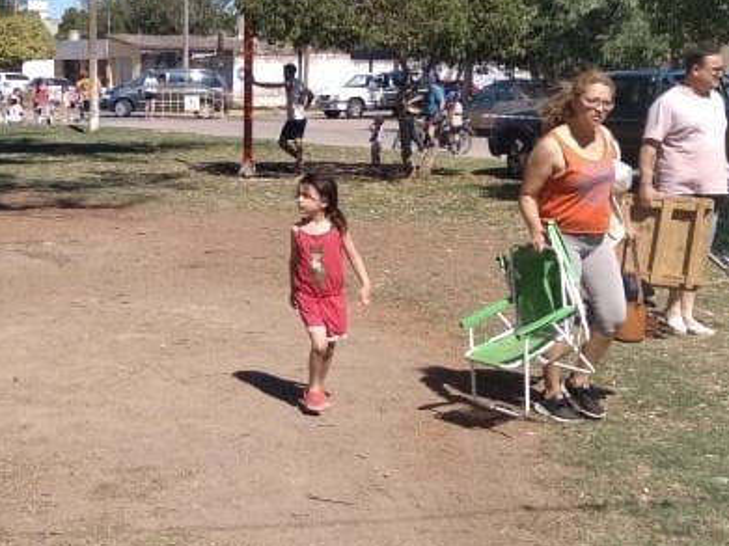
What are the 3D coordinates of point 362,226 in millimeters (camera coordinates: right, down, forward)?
(-24, -519, 15327)

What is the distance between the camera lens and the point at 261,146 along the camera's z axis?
28228 mm

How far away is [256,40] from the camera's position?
2120 cm

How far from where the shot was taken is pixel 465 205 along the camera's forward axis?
17603 mm

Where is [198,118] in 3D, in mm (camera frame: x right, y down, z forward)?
(-5641, -5263, 46497)

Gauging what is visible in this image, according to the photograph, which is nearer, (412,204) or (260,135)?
(412,204)

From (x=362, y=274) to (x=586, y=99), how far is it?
1.37 meters

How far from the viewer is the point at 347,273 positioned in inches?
462

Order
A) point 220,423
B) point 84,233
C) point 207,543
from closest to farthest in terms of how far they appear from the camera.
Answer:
point 207,543
point 220,423
point 84,233

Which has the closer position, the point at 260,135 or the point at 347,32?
the point at 347,32

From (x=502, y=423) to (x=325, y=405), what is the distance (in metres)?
0.90

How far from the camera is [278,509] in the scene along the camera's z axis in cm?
558

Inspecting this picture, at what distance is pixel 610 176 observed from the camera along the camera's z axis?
6.90 meters

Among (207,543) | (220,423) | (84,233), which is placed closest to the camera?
(207,543)

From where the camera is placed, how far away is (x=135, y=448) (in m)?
6.30

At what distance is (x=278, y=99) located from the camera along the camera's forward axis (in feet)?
199

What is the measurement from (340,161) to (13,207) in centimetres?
912

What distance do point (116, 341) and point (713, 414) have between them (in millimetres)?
3614

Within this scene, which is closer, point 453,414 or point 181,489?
point 181,489

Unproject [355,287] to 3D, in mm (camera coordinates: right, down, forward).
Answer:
(-77, 118, 10977)

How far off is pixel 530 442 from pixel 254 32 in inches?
575

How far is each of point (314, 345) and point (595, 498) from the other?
170 cm

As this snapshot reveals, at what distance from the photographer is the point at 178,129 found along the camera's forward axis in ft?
126
